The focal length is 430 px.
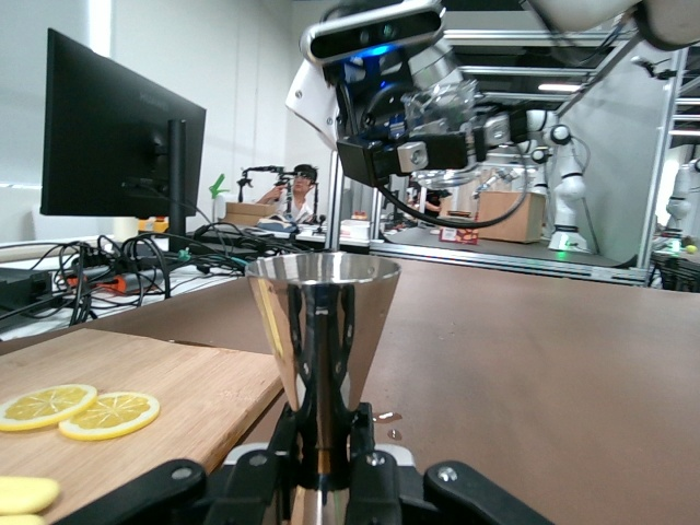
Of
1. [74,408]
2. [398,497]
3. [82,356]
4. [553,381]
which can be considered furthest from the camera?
[553,381]

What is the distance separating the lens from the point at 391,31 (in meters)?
0.31

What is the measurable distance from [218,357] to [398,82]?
295 millimetres

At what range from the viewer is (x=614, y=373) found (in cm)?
49.6

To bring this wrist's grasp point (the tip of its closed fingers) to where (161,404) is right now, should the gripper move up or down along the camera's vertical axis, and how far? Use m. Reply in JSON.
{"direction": "down", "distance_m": 0.036}

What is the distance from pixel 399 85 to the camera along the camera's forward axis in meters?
0.35

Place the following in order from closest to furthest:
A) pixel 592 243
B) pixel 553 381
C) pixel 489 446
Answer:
pixel 489 446 → pixel 553 381 → pixel 592 243

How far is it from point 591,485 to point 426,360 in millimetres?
227

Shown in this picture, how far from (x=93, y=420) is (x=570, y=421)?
37.1 cm

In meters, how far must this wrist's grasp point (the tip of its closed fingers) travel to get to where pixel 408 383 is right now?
0.27

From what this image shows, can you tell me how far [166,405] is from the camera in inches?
11.88

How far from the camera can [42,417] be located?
0.866 ft

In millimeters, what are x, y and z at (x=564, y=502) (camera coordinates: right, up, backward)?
(131, -146, -260)

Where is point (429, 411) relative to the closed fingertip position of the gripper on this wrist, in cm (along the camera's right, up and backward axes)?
(7.6, -6.3, -20.0)

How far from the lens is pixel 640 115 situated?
6.763ft

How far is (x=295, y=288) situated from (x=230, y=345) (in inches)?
15.81

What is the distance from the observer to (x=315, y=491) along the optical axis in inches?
5.06

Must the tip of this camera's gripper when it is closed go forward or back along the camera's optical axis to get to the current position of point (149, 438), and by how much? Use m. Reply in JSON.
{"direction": "forward", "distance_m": 0.096}

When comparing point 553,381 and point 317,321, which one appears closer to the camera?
point 317,321

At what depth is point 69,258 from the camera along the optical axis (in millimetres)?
723

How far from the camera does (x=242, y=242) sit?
1.20 m

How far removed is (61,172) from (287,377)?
33.29 inches

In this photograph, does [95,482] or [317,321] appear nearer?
[317,321]

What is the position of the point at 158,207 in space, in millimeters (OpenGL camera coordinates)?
(-490, 150, -1057)

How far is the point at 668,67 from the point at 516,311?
1.69 metres

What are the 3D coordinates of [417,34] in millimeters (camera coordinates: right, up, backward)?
(47, 173, -313)
